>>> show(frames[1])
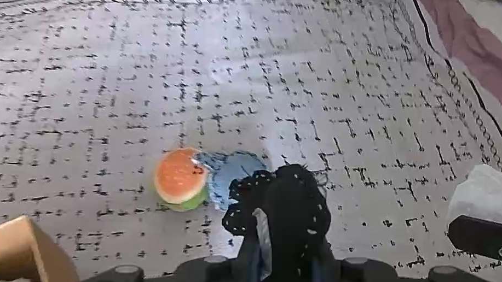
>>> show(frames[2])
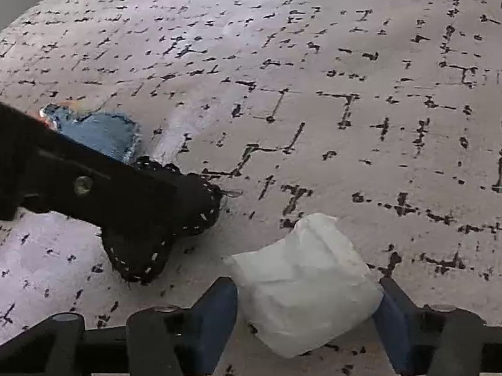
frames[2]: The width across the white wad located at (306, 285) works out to 3.8 centimetres.
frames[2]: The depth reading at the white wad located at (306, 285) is 12.6 centimetres.
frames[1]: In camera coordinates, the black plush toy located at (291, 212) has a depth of 13.0 centimetres.
